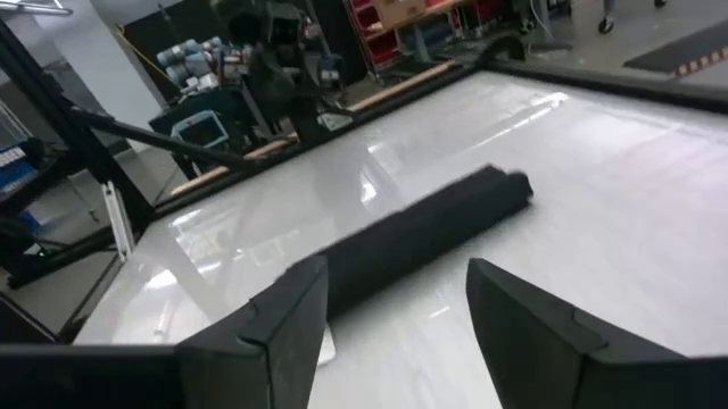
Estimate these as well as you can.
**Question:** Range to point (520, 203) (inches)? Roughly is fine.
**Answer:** 14 in.

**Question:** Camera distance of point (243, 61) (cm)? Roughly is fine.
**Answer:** 51 cm.

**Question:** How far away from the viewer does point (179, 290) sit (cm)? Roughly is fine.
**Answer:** 46 cm.

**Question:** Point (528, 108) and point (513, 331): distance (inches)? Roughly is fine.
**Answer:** 21 in.

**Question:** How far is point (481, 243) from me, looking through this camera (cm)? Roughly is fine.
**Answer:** 33 cm.

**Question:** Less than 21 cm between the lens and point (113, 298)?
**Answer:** No.

